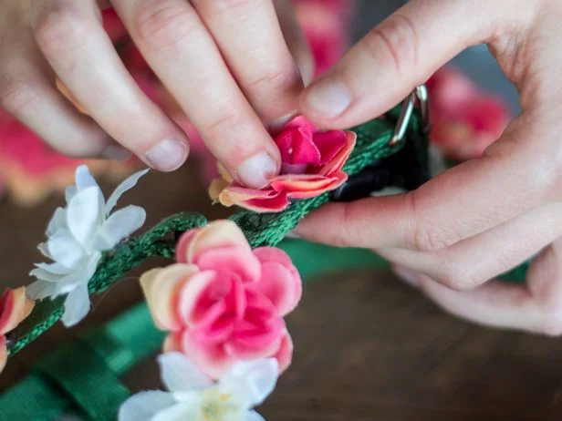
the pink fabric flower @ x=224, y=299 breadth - 1.4 inches
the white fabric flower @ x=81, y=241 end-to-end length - 1.6 inches
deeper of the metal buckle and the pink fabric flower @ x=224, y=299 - the metal buckle
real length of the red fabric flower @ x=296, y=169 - 1.6 inches
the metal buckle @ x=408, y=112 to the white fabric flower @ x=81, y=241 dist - 4.4 inches
